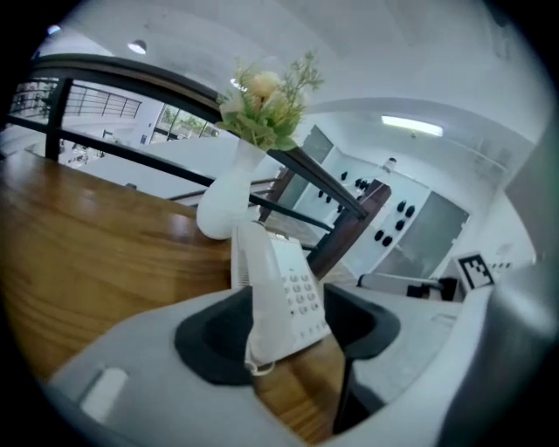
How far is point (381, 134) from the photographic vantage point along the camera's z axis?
9.408 feet

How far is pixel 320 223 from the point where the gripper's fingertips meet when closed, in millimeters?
810

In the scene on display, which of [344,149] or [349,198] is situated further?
[344,149]

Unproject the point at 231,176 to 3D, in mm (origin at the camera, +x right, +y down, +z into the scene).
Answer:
(-115, -101, 265)

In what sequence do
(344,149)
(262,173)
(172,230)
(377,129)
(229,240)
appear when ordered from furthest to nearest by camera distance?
(344,149) → (377,129) → (262,173) → (229,240) → (172,230)

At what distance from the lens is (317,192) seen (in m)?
4.076

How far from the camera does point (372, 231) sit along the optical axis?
115.65 inches

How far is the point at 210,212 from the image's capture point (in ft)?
0.894

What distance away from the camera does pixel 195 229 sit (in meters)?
0.315

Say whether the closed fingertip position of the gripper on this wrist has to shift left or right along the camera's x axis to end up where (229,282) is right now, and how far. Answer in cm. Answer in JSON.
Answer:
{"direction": "left", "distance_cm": 12.5}

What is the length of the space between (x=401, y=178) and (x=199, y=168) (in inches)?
163.31

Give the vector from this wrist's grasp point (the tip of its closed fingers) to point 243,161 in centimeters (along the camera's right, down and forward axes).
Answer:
(-9.6, -18.4, 14.3)

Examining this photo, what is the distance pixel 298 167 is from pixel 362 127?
455.8 cm

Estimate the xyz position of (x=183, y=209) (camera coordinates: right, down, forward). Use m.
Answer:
(-0.315, -0.044, 0.350)

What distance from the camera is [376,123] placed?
277.5 centimetres

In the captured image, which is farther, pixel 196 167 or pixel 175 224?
pixel 196 167

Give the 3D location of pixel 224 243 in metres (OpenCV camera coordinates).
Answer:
(-0.166, 0.055, 0.341)

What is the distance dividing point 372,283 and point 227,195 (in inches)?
11.60

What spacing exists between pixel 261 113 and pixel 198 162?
179.0 cm

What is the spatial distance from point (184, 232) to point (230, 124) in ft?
0.886

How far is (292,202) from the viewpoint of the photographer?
162.66 inches

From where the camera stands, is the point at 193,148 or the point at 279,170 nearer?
the point at 193,148

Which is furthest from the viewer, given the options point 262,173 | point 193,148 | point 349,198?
point 262,173

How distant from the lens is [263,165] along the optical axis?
77.71 inches

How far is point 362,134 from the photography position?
3320 mm

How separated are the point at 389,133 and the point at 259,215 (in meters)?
4.107

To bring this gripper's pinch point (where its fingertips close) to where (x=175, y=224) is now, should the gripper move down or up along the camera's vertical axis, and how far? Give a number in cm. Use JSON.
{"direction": "up", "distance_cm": 4.9}
